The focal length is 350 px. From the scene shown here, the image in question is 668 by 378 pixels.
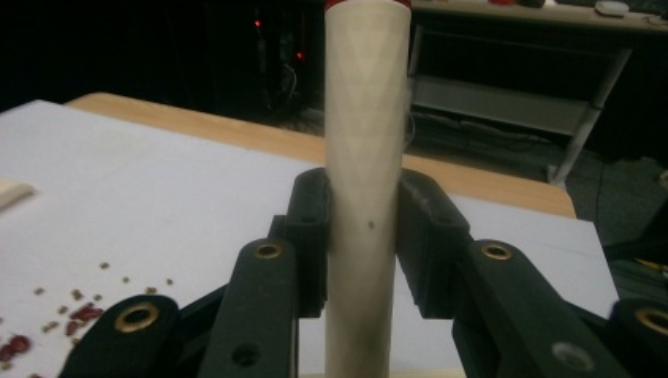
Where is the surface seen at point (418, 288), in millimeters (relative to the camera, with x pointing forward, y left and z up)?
(81, -20, -23)

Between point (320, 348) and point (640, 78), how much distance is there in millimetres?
1961

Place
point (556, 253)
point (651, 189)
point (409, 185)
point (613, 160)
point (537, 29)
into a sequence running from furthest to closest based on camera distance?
point (613, 160) > point (651, 189) > point (537, 29) > point (556, 253) > point (409, 185)

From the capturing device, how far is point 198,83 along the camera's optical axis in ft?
4.862

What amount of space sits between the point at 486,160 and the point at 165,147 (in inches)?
61.13

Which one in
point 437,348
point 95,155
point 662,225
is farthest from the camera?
point 662,225

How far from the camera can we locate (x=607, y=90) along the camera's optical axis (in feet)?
4.361

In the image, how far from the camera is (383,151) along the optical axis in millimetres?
91

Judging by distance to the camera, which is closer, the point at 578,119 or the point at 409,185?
the point at 409,185

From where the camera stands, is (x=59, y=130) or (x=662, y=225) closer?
(x=59, y=130)

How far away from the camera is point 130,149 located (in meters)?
0.448

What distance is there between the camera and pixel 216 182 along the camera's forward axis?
1.294 ft

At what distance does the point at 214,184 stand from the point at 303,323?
0.675ft

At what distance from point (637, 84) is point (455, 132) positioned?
0.793 meters

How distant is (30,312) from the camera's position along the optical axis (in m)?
0.257

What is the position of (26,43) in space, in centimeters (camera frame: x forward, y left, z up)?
(107.7, 97.1, 46.0)

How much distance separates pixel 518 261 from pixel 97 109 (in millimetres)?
672

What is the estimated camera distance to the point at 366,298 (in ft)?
0.329

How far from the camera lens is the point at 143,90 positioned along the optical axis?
135.0 centimetres

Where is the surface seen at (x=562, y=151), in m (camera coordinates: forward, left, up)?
(1.767, -1.182, 0.197)

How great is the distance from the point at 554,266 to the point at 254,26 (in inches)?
62.16

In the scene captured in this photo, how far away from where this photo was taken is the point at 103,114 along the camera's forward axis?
1.811 feet
